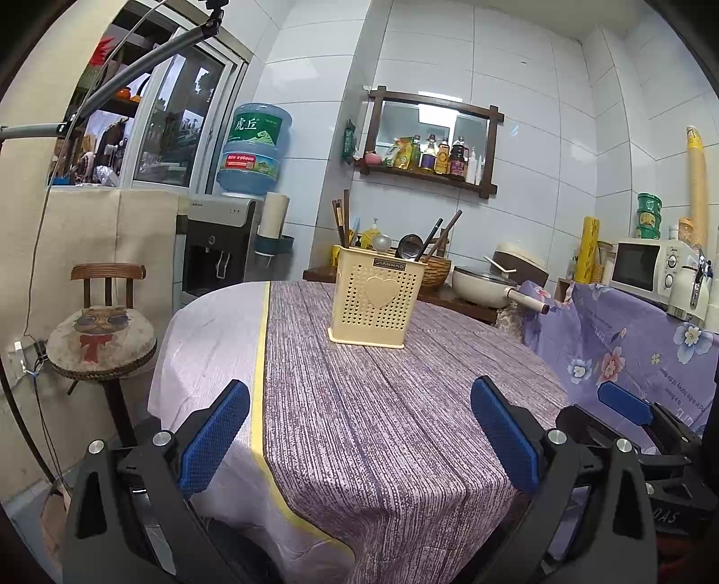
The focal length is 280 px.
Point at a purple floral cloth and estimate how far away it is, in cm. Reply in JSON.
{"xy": [595, 337], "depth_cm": 84.2}
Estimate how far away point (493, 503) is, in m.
0.19
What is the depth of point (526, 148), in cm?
116.7
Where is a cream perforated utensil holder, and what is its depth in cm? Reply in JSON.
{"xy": [375, 289], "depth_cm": 43.4}
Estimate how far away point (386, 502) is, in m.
0.17
